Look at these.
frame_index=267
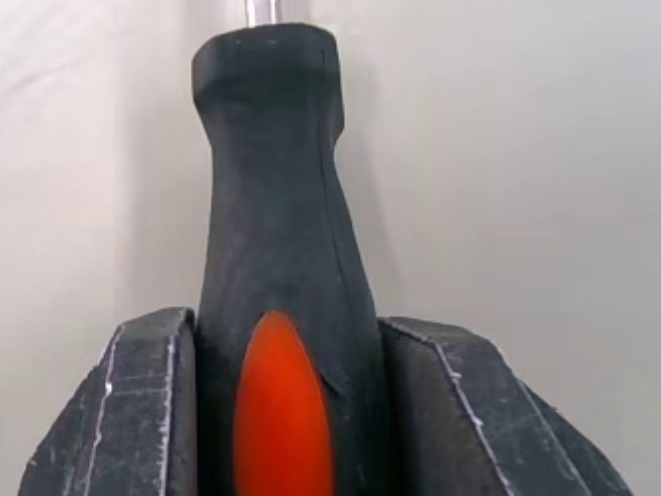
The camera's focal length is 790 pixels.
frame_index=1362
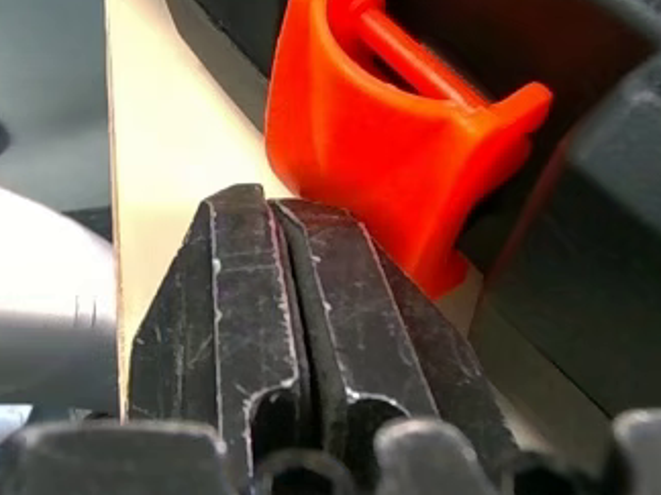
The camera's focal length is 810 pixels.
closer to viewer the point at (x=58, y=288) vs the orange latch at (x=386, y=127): orange latch at (x=386, y=127)
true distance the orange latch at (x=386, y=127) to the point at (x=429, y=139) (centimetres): 0.5
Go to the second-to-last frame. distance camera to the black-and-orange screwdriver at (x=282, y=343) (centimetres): 8.3
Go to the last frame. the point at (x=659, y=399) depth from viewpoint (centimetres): 9.1
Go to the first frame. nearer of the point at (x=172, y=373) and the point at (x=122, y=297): point at (x=172, y=373)
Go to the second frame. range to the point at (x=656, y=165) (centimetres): 7.5
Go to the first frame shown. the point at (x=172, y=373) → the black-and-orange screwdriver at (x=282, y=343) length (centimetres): 1.4
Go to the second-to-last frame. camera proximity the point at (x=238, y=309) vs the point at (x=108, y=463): point at (x=108, y=463)
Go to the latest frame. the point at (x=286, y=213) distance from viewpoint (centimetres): 8.6
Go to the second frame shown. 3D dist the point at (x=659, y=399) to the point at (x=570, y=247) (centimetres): 2.0
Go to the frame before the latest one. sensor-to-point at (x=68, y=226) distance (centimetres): 11.4
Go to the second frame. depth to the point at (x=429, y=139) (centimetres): 8.3
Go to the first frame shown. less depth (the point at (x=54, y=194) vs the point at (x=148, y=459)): point at (x=148, y=459)
